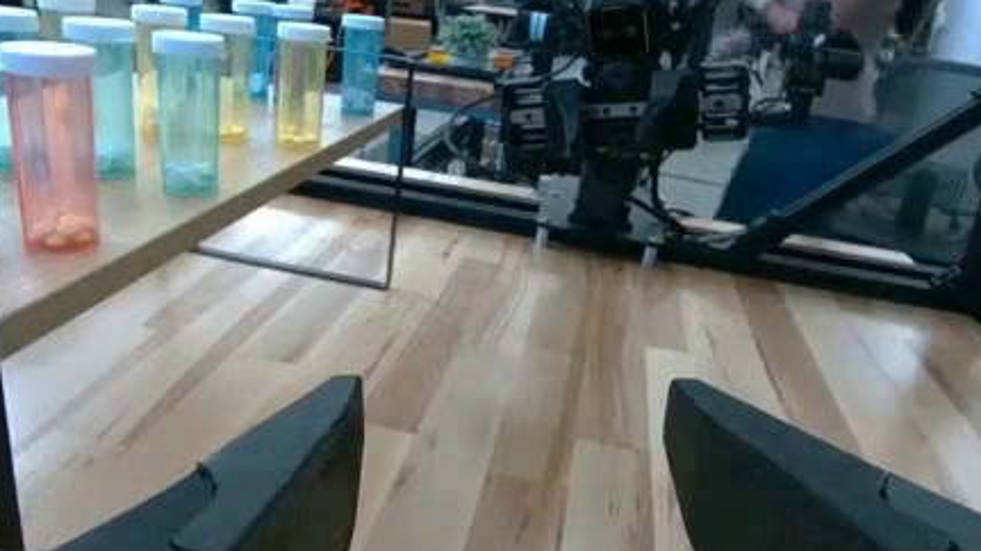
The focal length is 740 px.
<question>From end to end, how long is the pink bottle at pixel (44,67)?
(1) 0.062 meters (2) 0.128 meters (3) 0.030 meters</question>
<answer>1</answer>
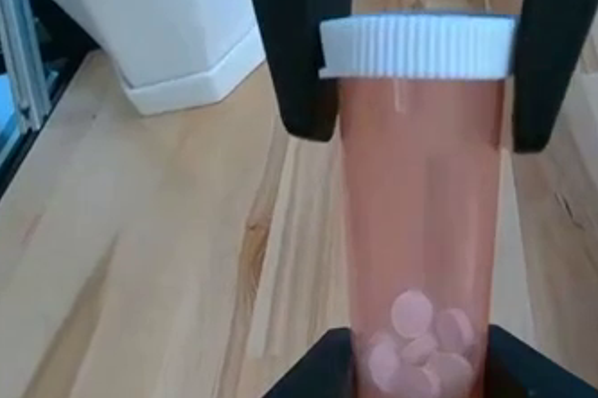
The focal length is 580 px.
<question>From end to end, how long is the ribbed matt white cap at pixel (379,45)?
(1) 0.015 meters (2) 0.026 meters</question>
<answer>2</answer>
